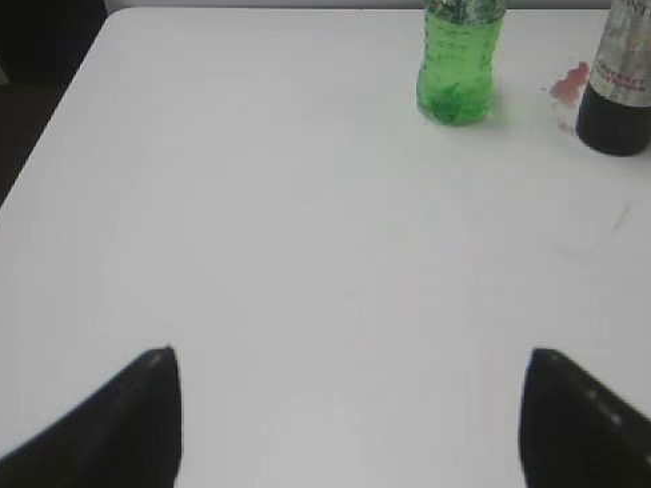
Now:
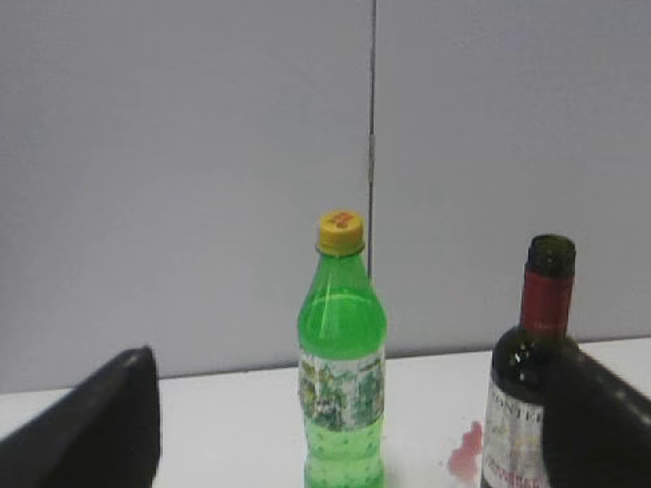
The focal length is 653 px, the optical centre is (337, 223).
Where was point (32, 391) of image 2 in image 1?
[168, 6]
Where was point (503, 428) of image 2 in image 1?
[623, 28]
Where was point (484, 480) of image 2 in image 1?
[590, 87]
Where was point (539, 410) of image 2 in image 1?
out of view
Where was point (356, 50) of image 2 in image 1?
out of view
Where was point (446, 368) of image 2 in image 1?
[561, 18]
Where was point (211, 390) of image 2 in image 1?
[330, 19]
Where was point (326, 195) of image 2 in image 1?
out of view
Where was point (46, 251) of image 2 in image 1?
out of view
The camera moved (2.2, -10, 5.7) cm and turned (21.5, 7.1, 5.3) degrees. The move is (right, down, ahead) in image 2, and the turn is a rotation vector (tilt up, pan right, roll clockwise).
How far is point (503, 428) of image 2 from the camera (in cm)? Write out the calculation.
Match in image 1: (623, 28)
Lens distortion: small
Corrected for the turn = (623, 28) rotated by (-21.5, -7.1, -5.3) degrees = (514, 262)
Shift in y = 262 - 428 = -166 px
Pixels from centre = 262 - 223 = 39 px
Depth = (focal length * move down - pixels from centre * move ahead) / shift = (653 * (-10) - 39 * 5.7) / (-166) = (-6530 - 222.3) / (-166) = -6752.3 / (-166) = 40.7 cm
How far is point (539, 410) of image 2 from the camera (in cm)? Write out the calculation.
Match in image 1: out of view, so can't triangulate
Depth by eye ≈ 39.7 cm
